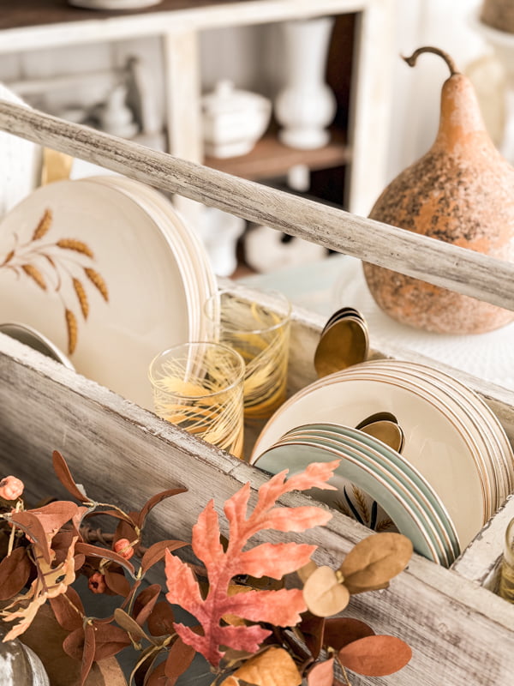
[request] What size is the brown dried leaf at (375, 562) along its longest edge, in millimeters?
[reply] 53 mm
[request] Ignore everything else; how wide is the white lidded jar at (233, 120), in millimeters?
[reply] 155 mm
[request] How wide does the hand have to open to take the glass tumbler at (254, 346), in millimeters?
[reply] 76 mm
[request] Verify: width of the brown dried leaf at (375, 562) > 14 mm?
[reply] Yes
